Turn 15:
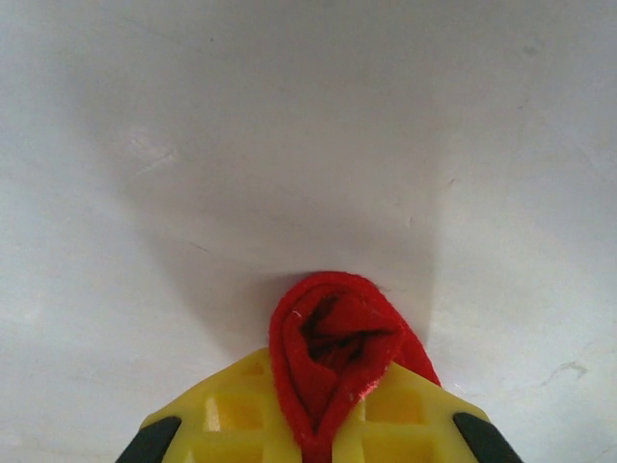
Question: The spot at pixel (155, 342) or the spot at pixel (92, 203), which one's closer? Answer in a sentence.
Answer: The spot at pixel (92, 203) is the nearer one.

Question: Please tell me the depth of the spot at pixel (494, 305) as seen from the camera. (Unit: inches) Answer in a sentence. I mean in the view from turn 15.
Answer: That's 3.7 inches.

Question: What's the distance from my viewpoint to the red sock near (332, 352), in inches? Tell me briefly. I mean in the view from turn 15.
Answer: 3.3 inches, roughly.

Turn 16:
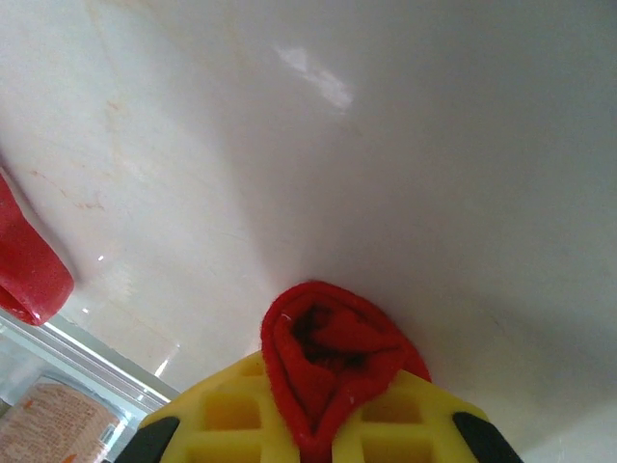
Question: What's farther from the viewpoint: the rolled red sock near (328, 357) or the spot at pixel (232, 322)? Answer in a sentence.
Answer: The spot at pixel (232, 322) sits farther back.

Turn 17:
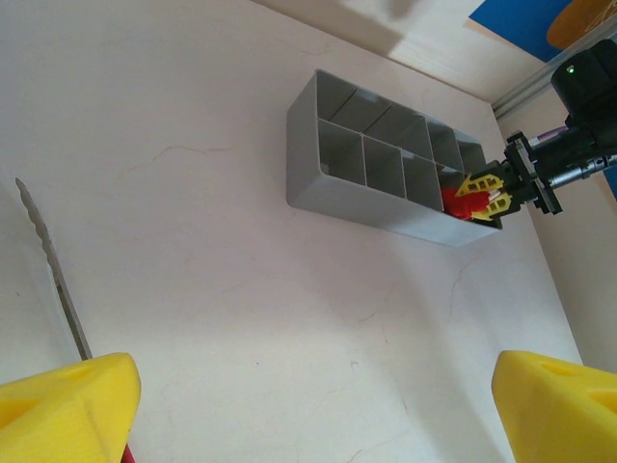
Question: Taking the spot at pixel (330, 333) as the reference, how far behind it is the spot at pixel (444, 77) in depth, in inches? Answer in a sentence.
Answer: The gap is 14.5 inches.

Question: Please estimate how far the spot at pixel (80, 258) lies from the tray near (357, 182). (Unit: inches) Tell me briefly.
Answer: ~11.4 inches

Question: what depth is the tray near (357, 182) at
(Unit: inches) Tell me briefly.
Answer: Somewhere near 17.4 inches.

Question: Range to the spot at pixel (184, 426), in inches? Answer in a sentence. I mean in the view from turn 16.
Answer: I'd say 2.4 inches.

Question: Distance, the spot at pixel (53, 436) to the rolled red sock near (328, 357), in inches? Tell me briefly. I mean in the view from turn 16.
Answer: Around 10.0 inches.

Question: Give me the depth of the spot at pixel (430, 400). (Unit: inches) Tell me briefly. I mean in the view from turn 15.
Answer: 2.6 inches or so.

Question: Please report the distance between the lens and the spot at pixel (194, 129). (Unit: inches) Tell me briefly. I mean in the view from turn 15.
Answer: 2.5 inches.

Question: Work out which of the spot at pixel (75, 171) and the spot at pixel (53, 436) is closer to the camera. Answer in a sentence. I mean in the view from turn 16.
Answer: The spot at pixel (75, 171) is in front.

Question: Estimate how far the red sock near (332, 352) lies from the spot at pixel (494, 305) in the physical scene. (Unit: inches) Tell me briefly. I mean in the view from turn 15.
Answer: Straight line: 1.7 inches.

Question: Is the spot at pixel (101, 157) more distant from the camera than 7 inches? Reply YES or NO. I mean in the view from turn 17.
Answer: YES

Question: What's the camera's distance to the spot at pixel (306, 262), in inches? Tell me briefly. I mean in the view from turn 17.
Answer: Looks like 17.4 inches.

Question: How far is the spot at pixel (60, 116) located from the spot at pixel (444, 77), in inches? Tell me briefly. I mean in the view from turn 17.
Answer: Somewhere around 27.8 inches.

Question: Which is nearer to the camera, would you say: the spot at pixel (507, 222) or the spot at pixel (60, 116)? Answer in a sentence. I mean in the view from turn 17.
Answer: The spot at pixel (60, 116) is closest.

